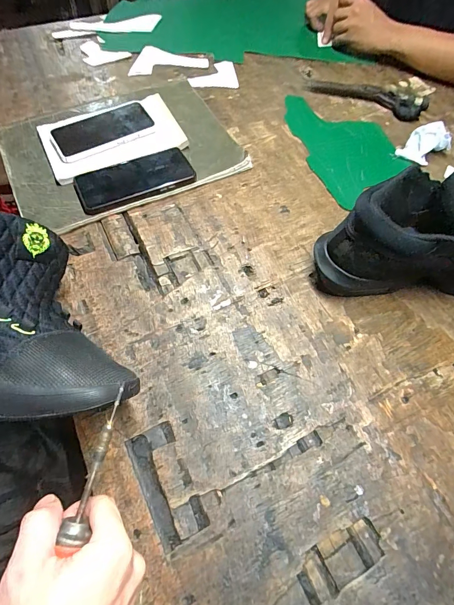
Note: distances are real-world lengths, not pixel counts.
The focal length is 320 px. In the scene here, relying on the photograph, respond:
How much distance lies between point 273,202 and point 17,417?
1.370 ft

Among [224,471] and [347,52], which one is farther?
[347,52]

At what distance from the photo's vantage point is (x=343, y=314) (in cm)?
40.5

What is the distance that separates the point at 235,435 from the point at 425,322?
276 millimetres

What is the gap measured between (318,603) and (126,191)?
0.511 meters

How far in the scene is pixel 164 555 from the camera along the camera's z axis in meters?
0.282

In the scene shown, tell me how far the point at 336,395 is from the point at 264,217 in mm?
268

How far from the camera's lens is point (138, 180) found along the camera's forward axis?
478 millimetres

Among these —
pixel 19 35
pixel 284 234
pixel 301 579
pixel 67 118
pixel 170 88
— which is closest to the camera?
pixel 301 579

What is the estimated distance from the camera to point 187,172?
0.489 metres

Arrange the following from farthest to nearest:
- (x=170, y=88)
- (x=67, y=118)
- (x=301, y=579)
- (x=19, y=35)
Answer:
(x=19, y=35)
(x=170, y=88)
(x=67, y=118)
(x=301, y=579)

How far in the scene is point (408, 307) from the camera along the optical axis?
0.412 metres

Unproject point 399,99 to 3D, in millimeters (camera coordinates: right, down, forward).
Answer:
(329, -387, 610)

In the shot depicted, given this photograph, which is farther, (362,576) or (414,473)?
(414,473)

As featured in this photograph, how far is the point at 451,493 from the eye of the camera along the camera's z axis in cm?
31.0

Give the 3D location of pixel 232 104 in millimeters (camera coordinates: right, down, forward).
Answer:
(10, -381, 617)

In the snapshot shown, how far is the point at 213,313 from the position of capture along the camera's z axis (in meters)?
0.399

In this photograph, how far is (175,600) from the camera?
10.51 inches

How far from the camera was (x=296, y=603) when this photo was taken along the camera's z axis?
0.883ft

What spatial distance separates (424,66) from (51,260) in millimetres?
825

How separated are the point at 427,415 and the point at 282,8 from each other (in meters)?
0.974

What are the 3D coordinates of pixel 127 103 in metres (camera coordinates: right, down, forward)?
(-0.170, -0.338, 0.546)

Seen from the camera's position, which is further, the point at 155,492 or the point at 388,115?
the point at 388,115
